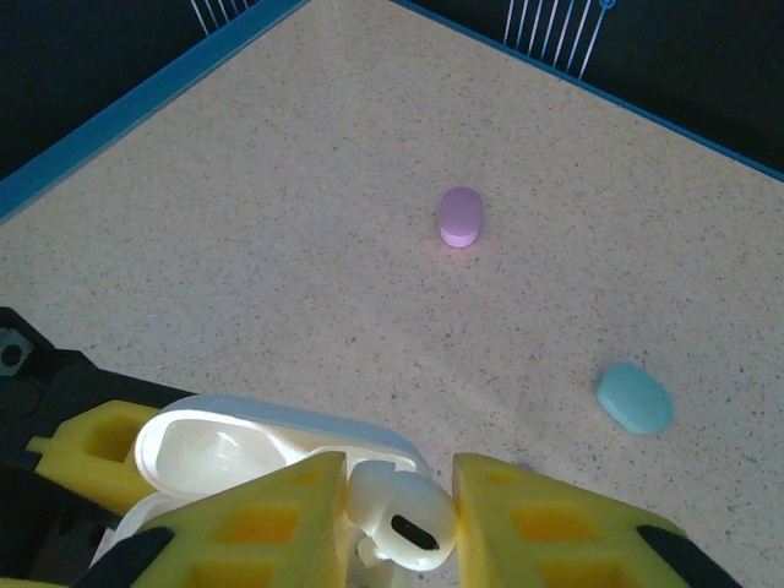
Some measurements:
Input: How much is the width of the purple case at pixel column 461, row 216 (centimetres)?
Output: 4 centimetres
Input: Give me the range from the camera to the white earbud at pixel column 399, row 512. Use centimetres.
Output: 8 centimetres
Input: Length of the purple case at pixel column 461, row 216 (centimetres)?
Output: 6 centimetres
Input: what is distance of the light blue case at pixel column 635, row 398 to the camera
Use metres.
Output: 0.37 metres
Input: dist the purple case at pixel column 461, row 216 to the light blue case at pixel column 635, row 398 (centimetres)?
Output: 22 centimetres
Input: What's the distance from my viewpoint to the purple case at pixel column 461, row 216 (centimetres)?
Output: 46 centimetres
